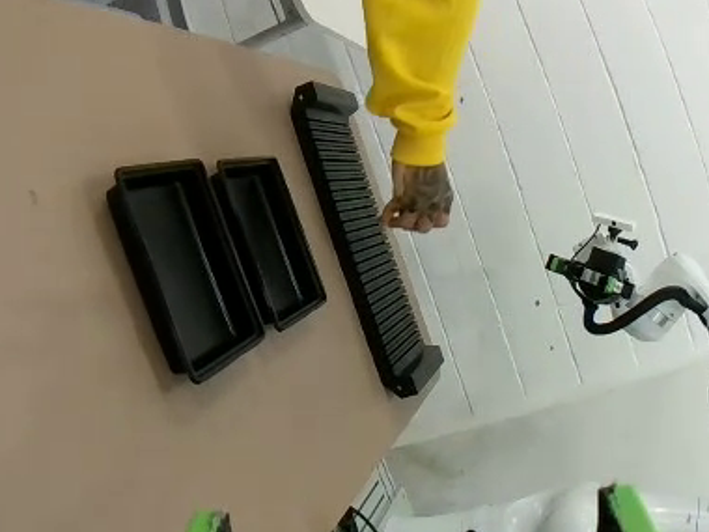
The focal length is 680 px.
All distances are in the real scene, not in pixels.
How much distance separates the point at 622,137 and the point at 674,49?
335 millimetres

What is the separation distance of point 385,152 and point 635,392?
1.117 meters

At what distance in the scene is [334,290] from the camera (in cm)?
92.6

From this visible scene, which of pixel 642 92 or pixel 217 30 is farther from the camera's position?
pixel 217 30

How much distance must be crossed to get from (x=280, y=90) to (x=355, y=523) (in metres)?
0.674

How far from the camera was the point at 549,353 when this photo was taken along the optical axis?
2075mm

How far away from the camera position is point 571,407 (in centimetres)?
202.9

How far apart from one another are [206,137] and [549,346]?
1602 mm

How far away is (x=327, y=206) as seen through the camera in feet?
3.183

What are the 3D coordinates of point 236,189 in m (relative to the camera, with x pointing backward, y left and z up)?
(-0.752, 0.134, 0.086)

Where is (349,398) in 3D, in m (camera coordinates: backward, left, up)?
(-0.864, 0.008, -0.171)

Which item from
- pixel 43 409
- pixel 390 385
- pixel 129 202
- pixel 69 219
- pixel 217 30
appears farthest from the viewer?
pixel 217 30

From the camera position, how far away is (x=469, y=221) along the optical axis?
2.132 metres

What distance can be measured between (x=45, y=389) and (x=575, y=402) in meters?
1.867

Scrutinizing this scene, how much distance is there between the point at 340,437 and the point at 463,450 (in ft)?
4.820

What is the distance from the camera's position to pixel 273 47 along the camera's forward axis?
2.271 metres

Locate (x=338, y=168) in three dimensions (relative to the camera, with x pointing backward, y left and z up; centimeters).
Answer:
(-102.2, 2.6, 14.8)

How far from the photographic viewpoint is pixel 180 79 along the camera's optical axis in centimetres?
71.6

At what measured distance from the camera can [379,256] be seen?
107.4cm

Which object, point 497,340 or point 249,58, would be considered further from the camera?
point 497,340

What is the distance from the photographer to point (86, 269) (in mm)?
510

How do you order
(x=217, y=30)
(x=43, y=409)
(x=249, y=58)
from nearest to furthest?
(x=43, y=409) < (x=249, y=58) < (x=217, y=30)

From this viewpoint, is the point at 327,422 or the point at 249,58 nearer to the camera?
the point at 327,422
